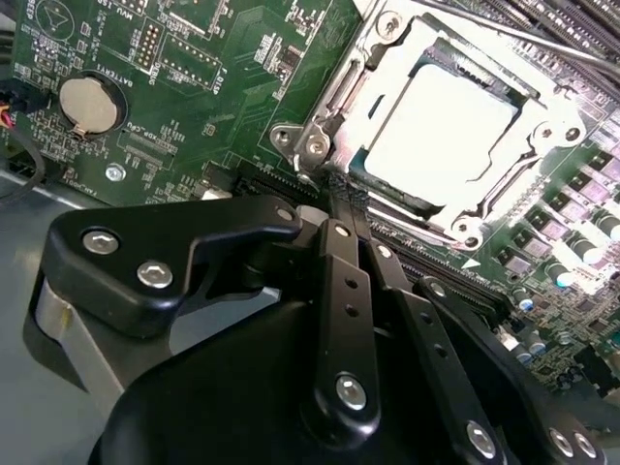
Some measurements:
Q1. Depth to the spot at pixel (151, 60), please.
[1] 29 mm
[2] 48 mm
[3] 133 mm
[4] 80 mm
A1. [3]

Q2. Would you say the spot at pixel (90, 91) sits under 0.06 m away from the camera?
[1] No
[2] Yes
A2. [1]

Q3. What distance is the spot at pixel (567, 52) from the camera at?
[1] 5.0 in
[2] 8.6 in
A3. [1]

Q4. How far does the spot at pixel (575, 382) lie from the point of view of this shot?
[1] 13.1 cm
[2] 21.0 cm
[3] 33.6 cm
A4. [2]

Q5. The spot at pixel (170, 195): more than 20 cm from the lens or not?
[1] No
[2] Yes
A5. [1]

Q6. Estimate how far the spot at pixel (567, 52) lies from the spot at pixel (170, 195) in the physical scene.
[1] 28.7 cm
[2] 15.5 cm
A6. [2]

